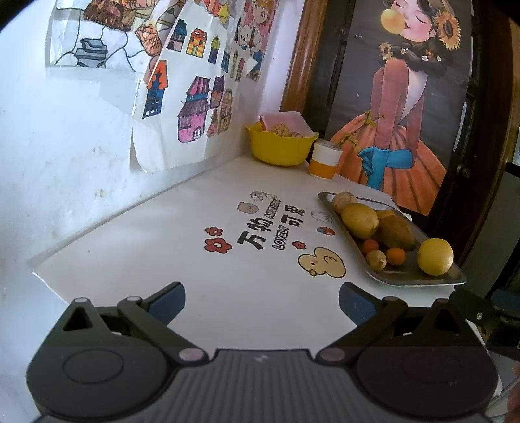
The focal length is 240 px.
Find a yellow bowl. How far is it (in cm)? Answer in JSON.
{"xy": [273, 149], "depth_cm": 60.2}
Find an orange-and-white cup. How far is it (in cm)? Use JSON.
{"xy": [327, 153], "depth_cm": 60.8}
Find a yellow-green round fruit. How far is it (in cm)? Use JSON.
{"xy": [435, 253], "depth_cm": 26.6}
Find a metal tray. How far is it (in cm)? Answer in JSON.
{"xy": [392, 272], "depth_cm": 28.4}
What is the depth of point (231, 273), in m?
0.224
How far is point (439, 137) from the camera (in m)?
0.776
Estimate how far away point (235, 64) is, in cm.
42.8
